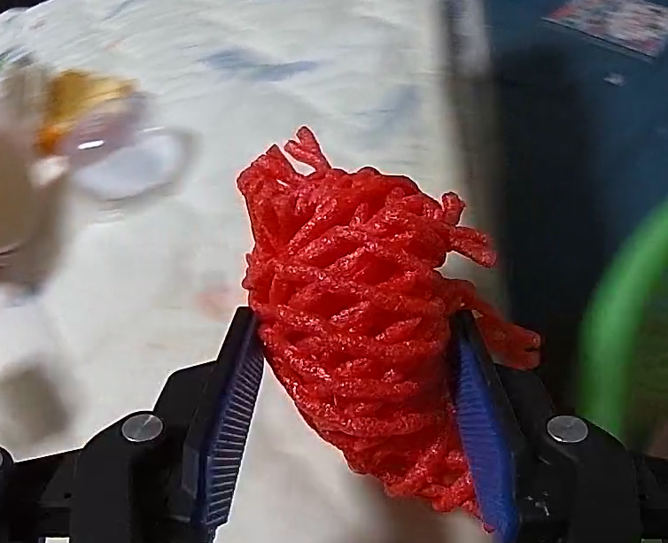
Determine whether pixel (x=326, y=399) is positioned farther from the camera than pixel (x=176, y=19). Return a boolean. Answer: False
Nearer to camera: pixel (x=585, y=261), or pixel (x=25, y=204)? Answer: Pixel (x=25, y=204).
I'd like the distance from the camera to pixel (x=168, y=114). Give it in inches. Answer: Roughly 11.3 in.
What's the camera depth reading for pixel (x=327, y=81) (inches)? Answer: Roughly 10.3 in.
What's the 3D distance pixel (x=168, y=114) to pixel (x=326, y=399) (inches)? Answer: Roughly 9.1 in.
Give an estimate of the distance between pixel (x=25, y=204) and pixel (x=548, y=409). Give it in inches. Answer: Roughly 10.0 in.
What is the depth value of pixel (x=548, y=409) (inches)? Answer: Roughly 3.4 in.
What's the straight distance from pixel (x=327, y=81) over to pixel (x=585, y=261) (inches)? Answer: Roughly 14.6 in.
